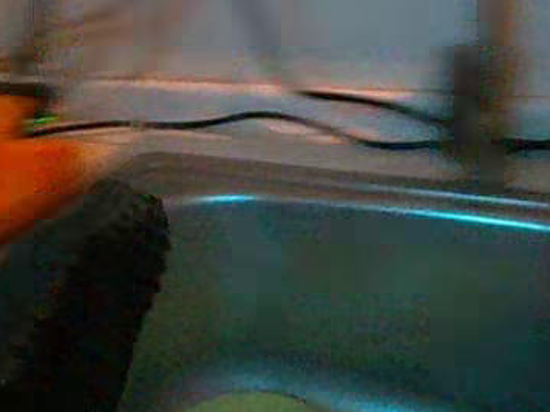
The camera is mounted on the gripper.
Depth reading at the spot at pixel (278, 130)? Give it in meters. Answer in JSON.
Answer: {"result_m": 0.490}
Which is further into the scene, the spot at pixel (6, 284) or the thin upright faucet stem located at (484, 94)? Answer in JSON.
Answer: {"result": "thin upright faucet stem located at (484, 94)"}
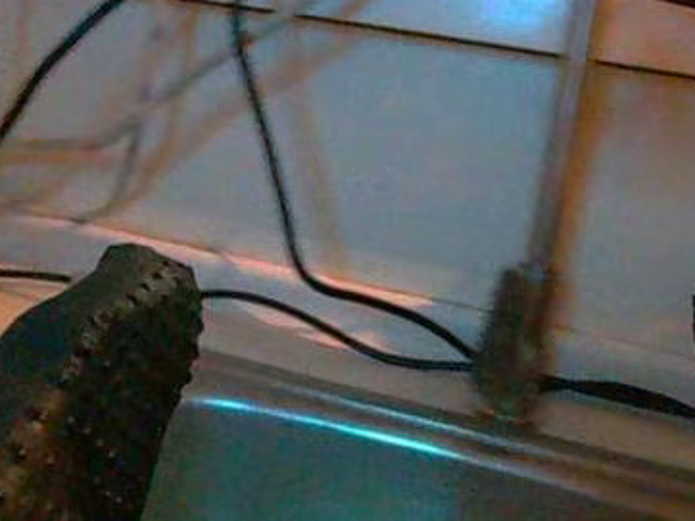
Depth reading at the faucet stem located at (544, 173)? Give it in meters. Answer in JSON.
Answer: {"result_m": 0.392}
Which is further into the scene, the spot at pixel (64, 256) or the spot at pixel (461, 225)? Answer in JSON.
Answer: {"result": "spot at pixel (64, 256)"}
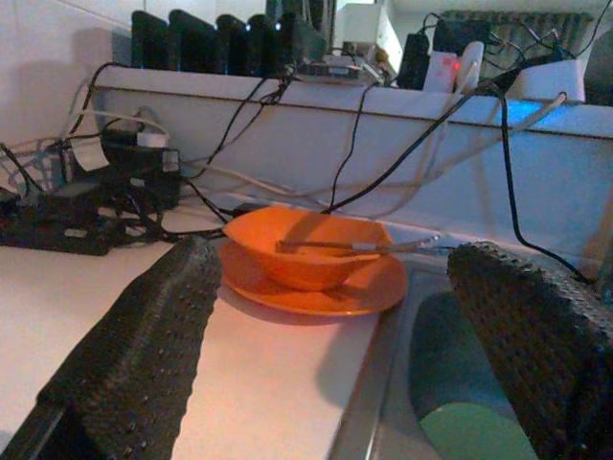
Depth reading at the orange plate located at (327, 295)? Give it in meters. Answer in JSON.
Answer: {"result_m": 0.424}
Which is further into the scene, the spot at pixel (165, 409) or the spot at pixel (369, 390)? Answer in JSON.
Answer: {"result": "spot at pixel (369, 390)"}
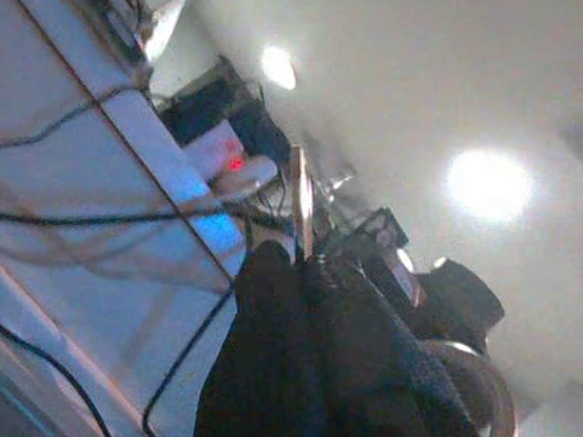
Depth reading at the spot at pixel (413, 383)? Give it in meters. Answer in JSON.
Answer: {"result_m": 0.063}
